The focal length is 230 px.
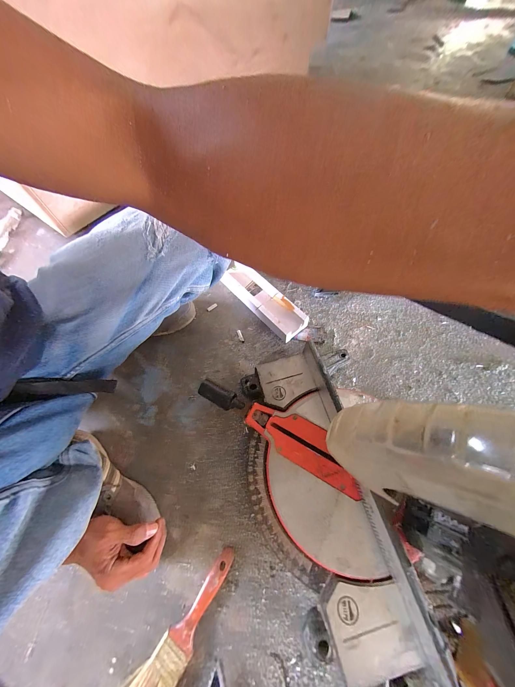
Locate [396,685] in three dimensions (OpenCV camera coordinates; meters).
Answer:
(0.189, 0.464, 0.309)

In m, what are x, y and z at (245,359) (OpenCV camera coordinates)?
(-0.028, 0.039, 0.546)

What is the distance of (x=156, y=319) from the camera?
0.332 m

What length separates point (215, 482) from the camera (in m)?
0.441

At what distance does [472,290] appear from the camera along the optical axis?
3.18 inches

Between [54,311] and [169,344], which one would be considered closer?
[54,311]

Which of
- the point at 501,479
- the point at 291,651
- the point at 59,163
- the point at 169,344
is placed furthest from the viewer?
the point at 169,344

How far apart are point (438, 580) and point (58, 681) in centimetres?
55.1

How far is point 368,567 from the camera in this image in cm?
31.9

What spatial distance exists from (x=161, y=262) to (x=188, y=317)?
30.7 cm

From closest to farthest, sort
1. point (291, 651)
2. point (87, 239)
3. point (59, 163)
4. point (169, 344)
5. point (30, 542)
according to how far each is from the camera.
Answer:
point (59, 163) < point (30, 542) < point (87, 239) < point (291, 651) < point (169, 344)

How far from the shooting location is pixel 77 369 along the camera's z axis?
1.088 ft

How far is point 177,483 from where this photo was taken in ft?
1.453

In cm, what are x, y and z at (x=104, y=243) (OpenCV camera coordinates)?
(-18.3, -11.9, 27.2)

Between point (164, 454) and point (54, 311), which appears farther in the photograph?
point (164, 454)

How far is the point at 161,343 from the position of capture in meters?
0.577

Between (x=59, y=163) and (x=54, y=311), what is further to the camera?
(x=54, y=311)

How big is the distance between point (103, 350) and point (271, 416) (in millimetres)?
291

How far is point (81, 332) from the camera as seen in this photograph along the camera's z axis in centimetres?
29.3

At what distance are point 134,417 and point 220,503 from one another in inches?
10.02

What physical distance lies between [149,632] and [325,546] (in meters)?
0.309

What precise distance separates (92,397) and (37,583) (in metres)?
0.247

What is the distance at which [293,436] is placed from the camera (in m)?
0.403
